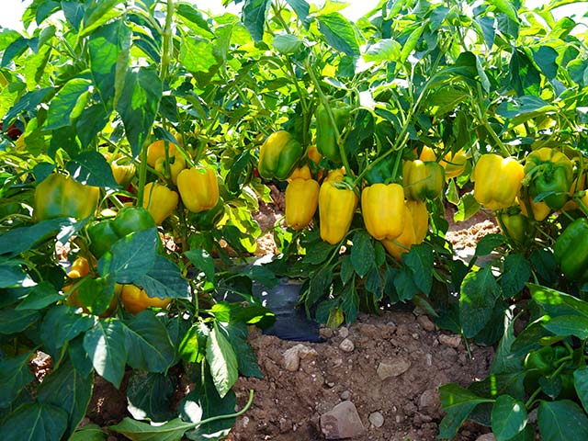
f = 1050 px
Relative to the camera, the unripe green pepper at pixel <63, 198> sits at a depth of 1.36 meters.
